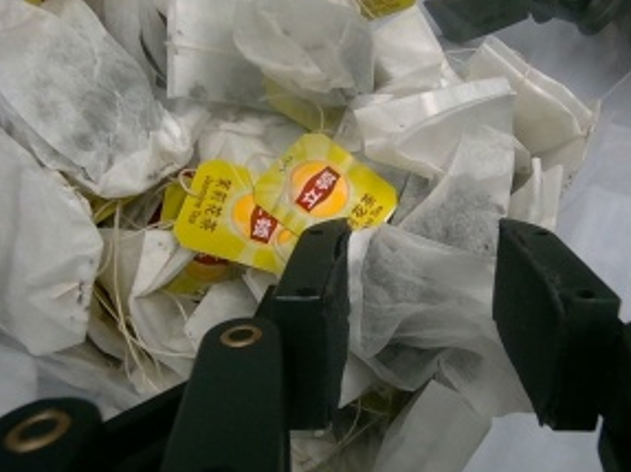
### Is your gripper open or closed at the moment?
Open

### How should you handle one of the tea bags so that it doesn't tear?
Grip it gently and lift slowly

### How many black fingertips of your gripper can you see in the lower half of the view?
Two

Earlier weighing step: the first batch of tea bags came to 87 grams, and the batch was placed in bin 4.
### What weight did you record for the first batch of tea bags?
87 grams

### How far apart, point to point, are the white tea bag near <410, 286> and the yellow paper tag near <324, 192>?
1.4 in.

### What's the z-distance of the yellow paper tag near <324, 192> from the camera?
4.9 in.

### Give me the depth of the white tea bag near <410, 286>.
4.0 in.

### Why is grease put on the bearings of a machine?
Grease reduces friction and wear so that the parts turn smoothly.

